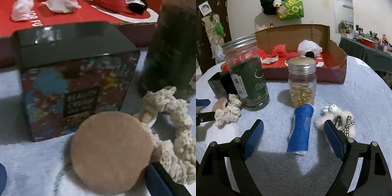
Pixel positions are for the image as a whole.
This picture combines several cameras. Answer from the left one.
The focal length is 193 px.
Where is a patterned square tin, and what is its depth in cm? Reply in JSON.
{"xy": [75, 79], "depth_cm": 9.9}
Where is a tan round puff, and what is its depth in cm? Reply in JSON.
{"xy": [111, 152], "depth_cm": 11.5}
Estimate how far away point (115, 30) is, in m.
0.113
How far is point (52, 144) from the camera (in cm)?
13.0
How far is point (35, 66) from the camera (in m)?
0.085
